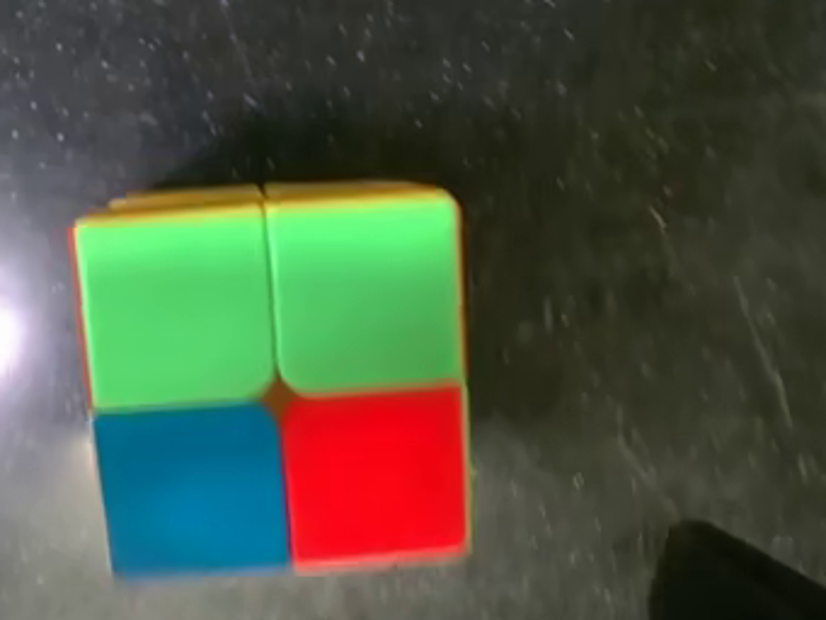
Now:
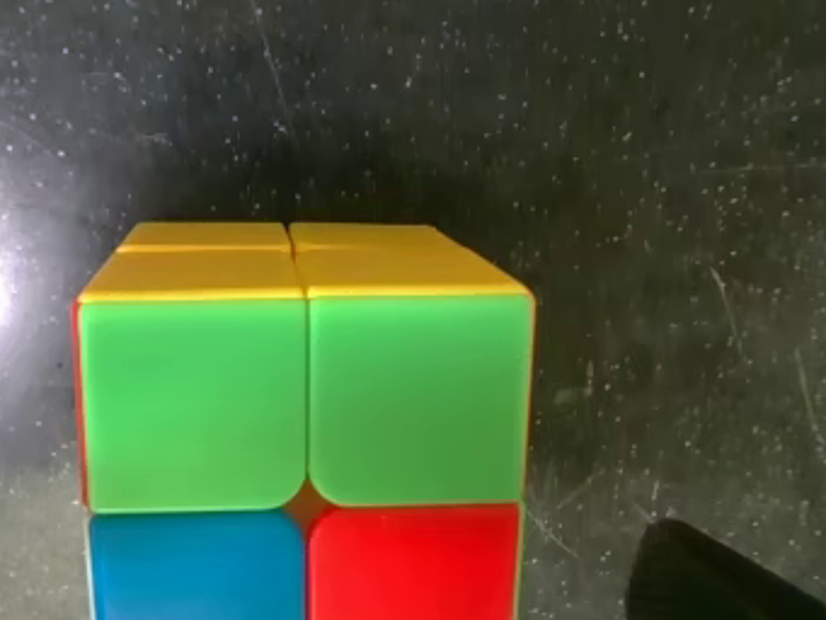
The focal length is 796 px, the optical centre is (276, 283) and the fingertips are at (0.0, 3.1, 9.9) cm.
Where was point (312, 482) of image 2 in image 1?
[280, 372]
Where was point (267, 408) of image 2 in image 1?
[237, 307]
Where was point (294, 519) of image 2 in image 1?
[269, 410]
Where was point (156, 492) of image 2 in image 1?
[148, 387]
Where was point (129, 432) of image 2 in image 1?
[122, 336]
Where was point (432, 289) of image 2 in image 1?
[373, 198]
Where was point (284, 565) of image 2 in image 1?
[262, 451]
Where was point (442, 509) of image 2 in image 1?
[393, 391]
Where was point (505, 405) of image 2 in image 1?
[439, 293]
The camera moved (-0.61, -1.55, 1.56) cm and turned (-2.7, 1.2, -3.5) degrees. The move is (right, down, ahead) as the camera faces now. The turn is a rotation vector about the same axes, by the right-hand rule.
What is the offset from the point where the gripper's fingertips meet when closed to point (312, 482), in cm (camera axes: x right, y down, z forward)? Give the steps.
Match in image 1: (280, 372)
Lens distortion: small
Corrected for the turn = (280, 372) rotated by (2.7, -1.2, 3.5) degrees = (259, 334)
Parallax in y = 334 − 482 = -148 px
Pixels from centre = 334 − 283 = 51 px
Depth = (focal length × move down − pixels from centre × move ahead) ÷ parallax = (796 × (-1.55) − 51 × 1.56) ÷ (-148) = (-1233.8 − 79.56) ÷ (-148) = -1313.36 ÷ (-148) = 8.9 cm
Right of the camera = (x − centre x) × depth ÷ focal length = (312 − 276) × 8.9 ÷ 796 = 0.4 cm
Down from the camera = (y − centre y) × depth ÷ focal length = (482 − 283) × 8.9 ÷ 796 = 2.2 cm
Offset = (right, down, depth) − fingertips = (0.4, 2.2, 8.9) − (0.0, 3.1, 9.9) = (0.4, -0.9, -1.0) cm
Between the fingers? maybe
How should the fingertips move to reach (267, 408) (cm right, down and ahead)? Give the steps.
Match in image 1: (237, 307)
Lens distortion: small
Corrected for the turn = (237, 307) rotated by (2.7, -1.2, 3.5) degrees = (220, 267)
Parallax in y = 267 − 408 = -141 px
Pixels from centre = 267 − 283 = -16 px
Depth = (focal length × move down − pixels from centre × move ahead) ÷ parallax = (796 × (-1.55) − (-16) × 1.56) ÷ (-141) = (-1233.8 − (-24.96)) ÷ (-141) = -1208.84 ÷ (-141) = 8.6 cm
Right of the camera = (x − centre x) × depth ÷ focal length = (267 − 276) × 8.6 ÷ 796 = -0.1 cm
Down from the camera = (y − centre y) × depth ÷ focal length = (408 − 283) × 8.6 ÷ 796 = 1.4 cm
Offset = (right, down, depth) − fingertips = (-0.1, 1.4, 8.6) − (0.0, 3.1, 9.9) = (-0.1, -1.7, -1.3) cm
Between the fingers? no
